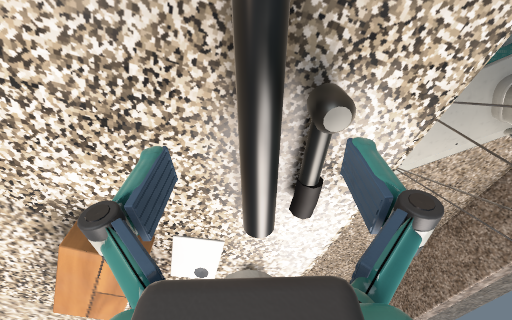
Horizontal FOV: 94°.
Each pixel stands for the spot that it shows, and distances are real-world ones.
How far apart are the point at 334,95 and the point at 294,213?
119mm

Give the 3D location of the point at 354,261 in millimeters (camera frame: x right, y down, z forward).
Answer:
(737, 759, 1790)

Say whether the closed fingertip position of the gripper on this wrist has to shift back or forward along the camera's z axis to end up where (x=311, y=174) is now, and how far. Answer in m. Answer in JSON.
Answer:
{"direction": "forward", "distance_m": 0.060}

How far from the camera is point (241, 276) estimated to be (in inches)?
1.49

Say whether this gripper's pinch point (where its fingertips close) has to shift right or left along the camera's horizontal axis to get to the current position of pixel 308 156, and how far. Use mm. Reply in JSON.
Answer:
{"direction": "right", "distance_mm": 41}

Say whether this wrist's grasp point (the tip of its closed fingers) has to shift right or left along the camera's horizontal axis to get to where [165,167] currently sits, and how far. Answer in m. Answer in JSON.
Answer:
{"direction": "left", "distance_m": 0.049}

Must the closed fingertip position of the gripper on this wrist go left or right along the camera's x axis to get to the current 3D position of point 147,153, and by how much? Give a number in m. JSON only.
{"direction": "left", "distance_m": 0.056}

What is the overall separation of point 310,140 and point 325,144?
11 mm

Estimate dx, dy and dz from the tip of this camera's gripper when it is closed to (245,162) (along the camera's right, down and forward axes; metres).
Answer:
(-0.009, 0.003, 0.044)

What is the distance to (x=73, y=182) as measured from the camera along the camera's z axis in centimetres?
22.4

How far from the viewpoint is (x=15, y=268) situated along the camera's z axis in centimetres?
30.5

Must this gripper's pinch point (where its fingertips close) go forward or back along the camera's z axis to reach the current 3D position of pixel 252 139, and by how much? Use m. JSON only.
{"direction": "forward", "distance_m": 0.028}

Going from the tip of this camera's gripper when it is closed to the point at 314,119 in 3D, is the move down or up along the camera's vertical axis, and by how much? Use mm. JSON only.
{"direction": "up", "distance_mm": 26}

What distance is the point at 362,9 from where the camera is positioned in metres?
0.149

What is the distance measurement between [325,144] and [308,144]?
1.3 centimetres

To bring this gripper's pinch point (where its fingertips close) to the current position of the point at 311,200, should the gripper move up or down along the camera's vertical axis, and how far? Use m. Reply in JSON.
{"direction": "down", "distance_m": 0.036}

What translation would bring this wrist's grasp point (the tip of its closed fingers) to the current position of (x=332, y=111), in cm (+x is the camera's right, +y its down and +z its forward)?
(4.6, -2.9, 1.1)

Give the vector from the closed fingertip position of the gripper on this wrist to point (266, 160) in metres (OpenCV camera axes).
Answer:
(0.007, 0.001, 0.039)

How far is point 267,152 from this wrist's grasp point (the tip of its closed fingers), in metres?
0.036

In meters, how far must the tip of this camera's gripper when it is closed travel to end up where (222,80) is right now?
0.072
